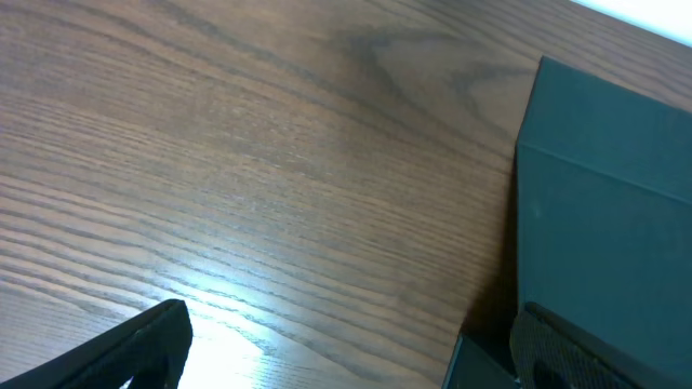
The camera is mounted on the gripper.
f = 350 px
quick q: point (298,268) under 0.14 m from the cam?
No
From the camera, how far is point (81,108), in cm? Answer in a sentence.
The distance between the lens and point (81,108) is 25.6 cm.
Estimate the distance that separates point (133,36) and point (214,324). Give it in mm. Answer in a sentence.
The distance of point (133,36) from point (214,324) is about 226 mm.
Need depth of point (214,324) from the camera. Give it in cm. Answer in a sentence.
The camera sees point (214,324) at a depth of 26.8 cm.
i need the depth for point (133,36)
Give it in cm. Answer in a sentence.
The range from the camera to point (133,36) is 26.0 cm.
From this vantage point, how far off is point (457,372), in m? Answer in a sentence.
Seen from the camera, point (457,372) lies at a depth of 0.280 m.
